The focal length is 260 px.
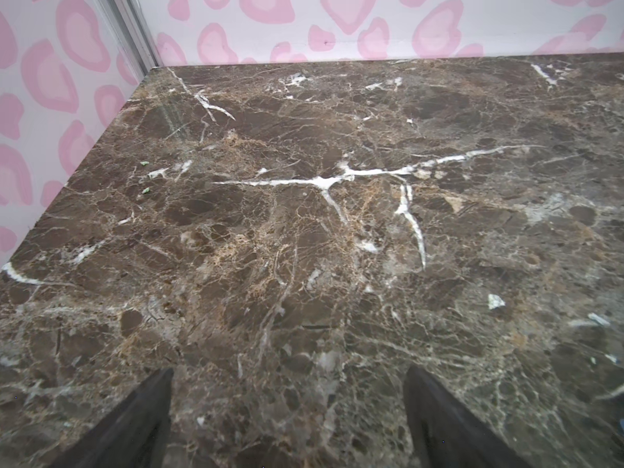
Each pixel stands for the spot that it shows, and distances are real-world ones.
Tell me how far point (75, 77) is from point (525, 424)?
0.49m

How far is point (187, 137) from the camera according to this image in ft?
0.90

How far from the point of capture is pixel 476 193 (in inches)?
8.79

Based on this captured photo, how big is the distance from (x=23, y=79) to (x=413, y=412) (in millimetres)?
406

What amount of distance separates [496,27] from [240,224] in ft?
1.27

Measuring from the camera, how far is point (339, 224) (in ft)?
0.69

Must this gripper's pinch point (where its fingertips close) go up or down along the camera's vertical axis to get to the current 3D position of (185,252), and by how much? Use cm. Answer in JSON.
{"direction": "up", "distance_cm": 3.7}

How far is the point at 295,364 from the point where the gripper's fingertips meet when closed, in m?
0.07

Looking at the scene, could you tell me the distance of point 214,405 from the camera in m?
0.14

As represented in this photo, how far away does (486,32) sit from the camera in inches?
13.60

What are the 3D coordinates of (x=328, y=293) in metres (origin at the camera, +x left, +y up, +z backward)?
(-0.010, -0.038, -0.180)

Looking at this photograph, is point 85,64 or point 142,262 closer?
point 142,262

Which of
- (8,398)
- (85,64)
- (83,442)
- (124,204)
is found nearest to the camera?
(83,442)

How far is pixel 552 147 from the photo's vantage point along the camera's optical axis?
249 mm

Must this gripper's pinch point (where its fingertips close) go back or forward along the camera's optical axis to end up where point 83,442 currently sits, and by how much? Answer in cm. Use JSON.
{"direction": "back", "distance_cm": 3.9}

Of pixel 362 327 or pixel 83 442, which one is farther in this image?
pixel 362 327

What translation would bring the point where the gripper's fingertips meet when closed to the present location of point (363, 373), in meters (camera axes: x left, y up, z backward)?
(-0.038, -0.025, -0.060)

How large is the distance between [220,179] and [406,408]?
0.21m

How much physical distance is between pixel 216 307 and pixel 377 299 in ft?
0.36

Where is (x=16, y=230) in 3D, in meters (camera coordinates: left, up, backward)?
(0.298, 0.003, -0.235)

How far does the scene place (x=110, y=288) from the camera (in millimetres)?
182

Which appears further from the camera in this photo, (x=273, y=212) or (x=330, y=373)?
(x=273, y=212)

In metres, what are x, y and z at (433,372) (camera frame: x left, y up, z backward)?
(-0.068, -0.073, -0.155)

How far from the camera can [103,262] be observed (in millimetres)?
194

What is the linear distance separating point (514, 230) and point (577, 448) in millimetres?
120

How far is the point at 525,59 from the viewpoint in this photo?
1.070 ft

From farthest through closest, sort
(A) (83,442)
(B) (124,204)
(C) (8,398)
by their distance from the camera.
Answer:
(B) (124,204) → (C) (8,398) → (A) (83,442)
